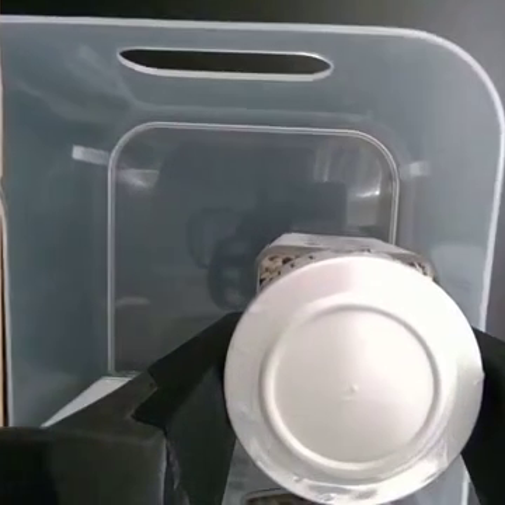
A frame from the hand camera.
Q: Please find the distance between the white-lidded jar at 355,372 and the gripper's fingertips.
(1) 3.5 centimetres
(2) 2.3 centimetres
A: (2)
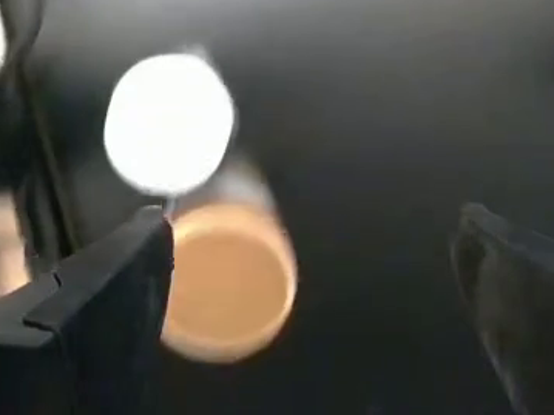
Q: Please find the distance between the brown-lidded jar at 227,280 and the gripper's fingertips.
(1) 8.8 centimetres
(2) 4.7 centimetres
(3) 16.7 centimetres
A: (1)
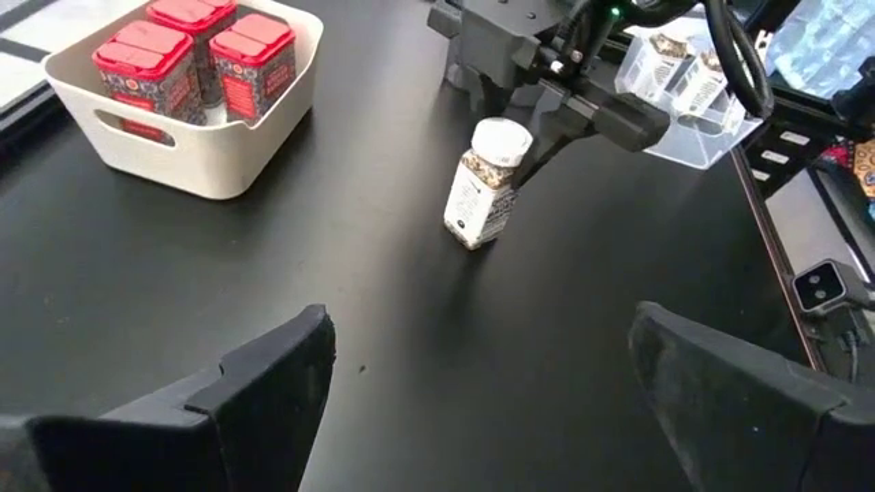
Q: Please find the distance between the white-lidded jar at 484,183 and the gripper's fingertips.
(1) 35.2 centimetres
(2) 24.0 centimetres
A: (2)
